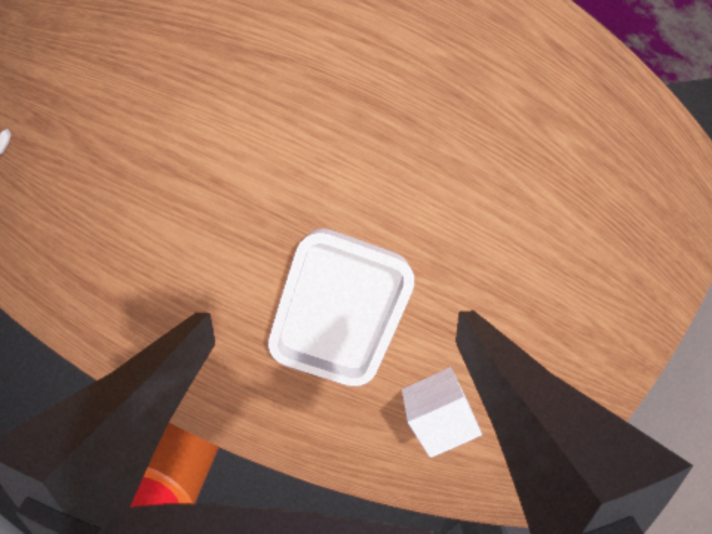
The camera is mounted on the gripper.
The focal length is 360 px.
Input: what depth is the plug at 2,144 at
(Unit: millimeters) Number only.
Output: 219
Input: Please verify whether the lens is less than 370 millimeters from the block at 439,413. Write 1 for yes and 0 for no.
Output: 1
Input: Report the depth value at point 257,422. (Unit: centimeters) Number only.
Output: 30.0
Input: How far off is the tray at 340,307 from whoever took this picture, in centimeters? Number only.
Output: 26.5
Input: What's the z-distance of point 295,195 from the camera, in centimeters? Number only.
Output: 24.6
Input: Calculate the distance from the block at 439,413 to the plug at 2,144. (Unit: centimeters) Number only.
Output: 46.3
